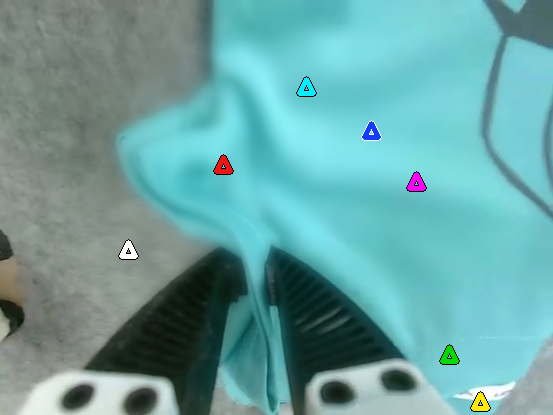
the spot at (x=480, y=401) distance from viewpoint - 6.8 inches
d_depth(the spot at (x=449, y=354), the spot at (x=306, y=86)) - 1.4 inches
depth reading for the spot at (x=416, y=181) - 5.7 inches
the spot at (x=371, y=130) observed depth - 5.4 inches
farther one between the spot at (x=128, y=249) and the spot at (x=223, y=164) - the spot at (x=128, y=249)
